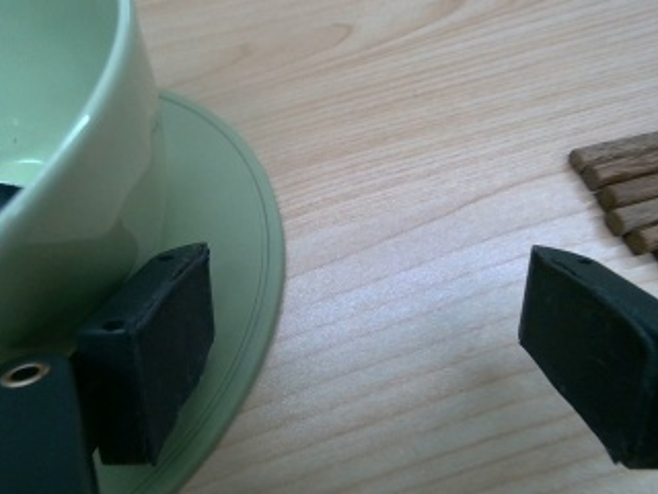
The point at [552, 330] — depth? It's 0.083 m away.
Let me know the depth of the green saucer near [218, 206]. Its depth is about 0.133 m.
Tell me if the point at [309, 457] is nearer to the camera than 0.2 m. yes
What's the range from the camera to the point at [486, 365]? Roughly 0.111 m.
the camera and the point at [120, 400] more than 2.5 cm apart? yes
